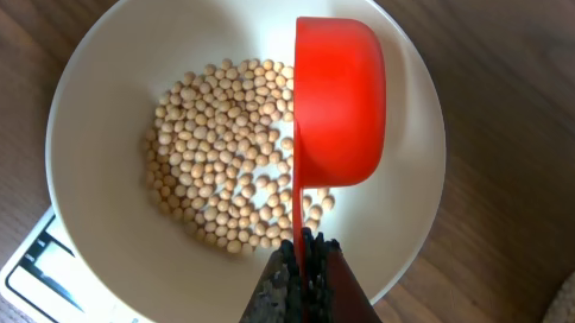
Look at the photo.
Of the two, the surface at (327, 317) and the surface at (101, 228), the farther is the surface at (101, 228).
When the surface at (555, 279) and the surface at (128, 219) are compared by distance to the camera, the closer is the surface at (128, 219).
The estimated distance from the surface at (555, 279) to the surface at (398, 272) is 0.191 meters.
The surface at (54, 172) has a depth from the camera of 0.155 meters.
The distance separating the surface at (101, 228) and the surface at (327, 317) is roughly 0.135 meters.
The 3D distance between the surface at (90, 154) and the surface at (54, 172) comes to 0.022 meters.
